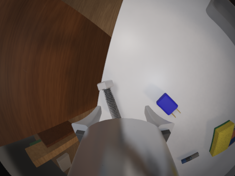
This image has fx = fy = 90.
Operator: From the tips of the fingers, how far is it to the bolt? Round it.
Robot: 6 centimeters.
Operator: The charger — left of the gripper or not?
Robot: No.
